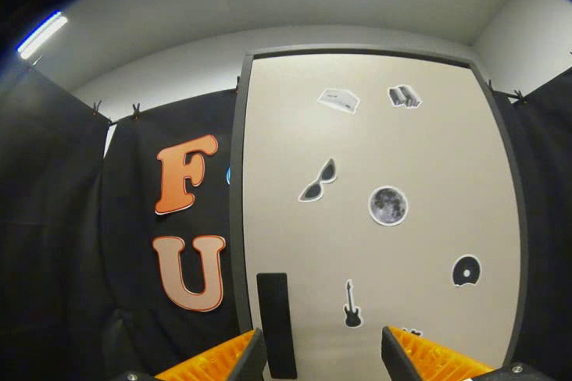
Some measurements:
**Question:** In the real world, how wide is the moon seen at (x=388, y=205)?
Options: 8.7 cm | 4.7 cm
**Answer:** 4.7 cm

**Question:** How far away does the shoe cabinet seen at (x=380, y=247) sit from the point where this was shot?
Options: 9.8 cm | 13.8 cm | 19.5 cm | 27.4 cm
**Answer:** 27.4 cm

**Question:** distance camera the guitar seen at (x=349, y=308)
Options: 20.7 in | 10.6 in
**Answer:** 10.6 in

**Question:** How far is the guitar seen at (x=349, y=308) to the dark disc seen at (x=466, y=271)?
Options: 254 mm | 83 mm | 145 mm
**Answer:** 145 mm

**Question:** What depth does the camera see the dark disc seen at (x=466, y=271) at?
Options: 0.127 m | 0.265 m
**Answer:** 0.265 m

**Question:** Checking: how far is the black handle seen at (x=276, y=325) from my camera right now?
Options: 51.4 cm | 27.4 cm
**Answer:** 27.4 cm

